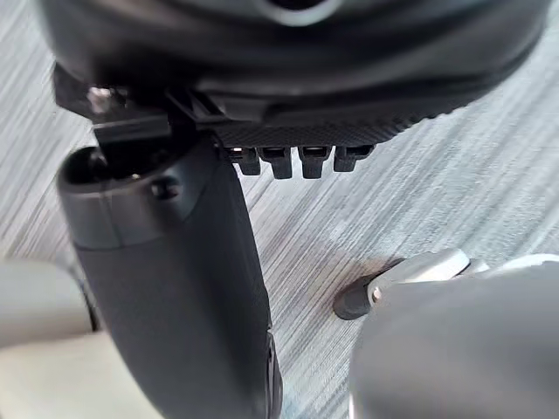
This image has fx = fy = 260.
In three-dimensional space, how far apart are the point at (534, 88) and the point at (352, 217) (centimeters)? 47.5
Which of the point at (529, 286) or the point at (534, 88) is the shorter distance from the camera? point at (529, 286)
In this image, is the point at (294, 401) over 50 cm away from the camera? yes
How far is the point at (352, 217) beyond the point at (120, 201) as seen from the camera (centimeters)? 59.7
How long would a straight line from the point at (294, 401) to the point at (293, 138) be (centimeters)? 70.2
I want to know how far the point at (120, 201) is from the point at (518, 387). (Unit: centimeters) 18.4
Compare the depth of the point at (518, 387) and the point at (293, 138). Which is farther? point at (518, 387)
